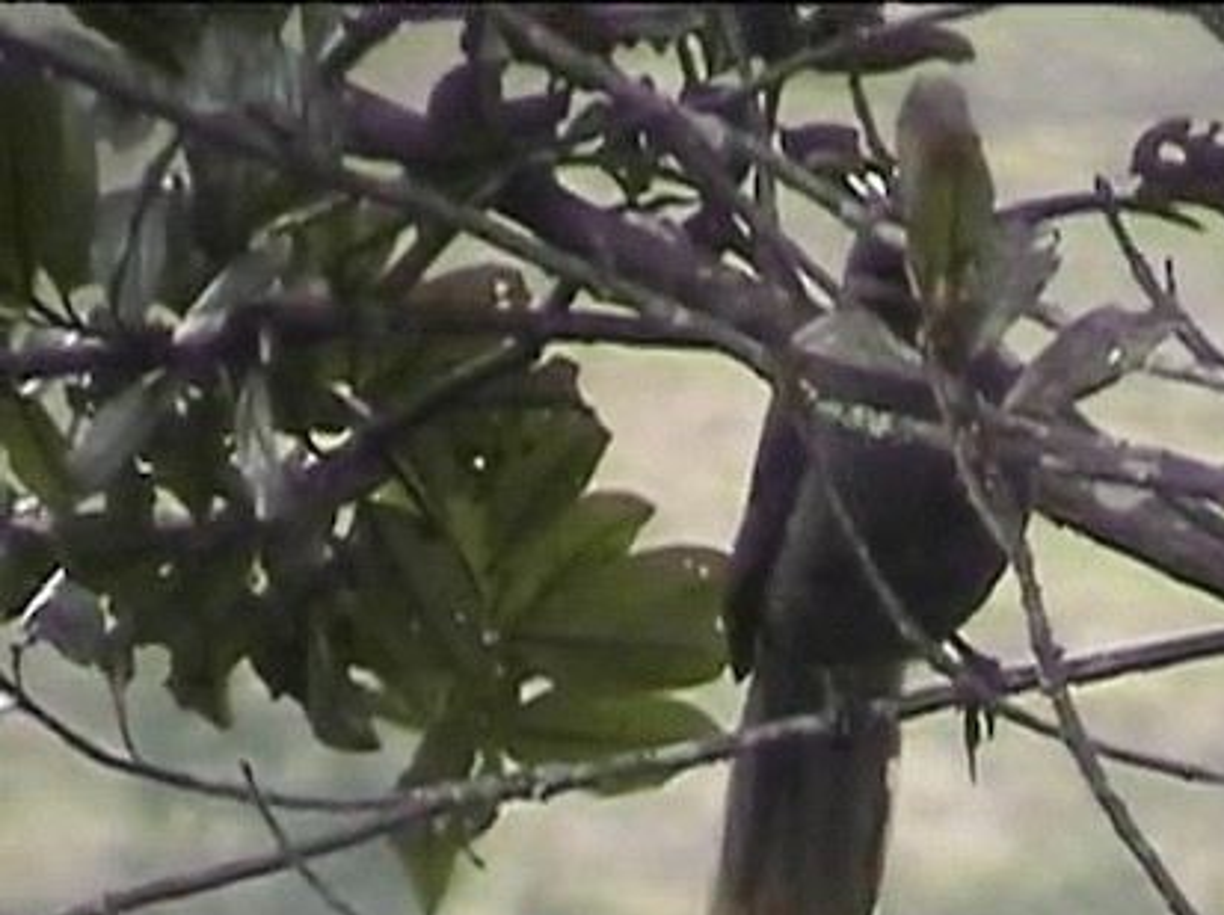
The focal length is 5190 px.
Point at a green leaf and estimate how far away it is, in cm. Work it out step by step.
Pixel: (943, 205)
Edge pixels: (935, 75), (955, 359)
Size in the image = √((955 - 935)² + (359 - 75)²) = 285 px
True size ≈ 14.8 cm
Depth = focal length · true size / size in the image = 5190 · 14.8 / 285 = 269.5 cm
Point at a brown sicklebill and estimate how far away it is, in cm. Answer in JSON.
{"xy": [843, 765], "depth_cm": 402.0}
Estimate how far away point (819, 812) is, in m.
4.076
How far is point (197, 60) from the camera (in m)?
2.733
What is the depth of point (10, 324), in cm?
324.7
